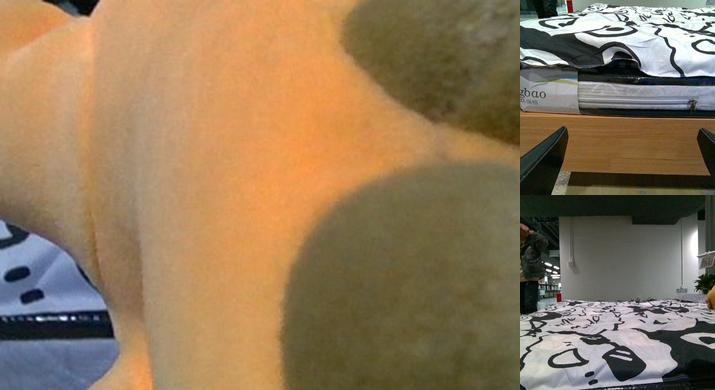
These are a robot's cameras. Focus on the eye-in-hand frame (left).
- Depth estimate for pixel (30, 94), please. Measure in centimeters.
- 12.7 cm
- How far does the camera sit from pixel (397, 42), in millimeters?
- 63 mm
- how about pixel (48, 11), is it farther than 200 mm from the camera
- no
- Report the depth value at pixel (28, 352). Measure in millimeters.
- 413 mm
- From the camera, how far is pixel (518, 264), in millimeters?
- 52 mm
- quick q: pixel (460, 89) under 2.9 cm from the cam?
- no
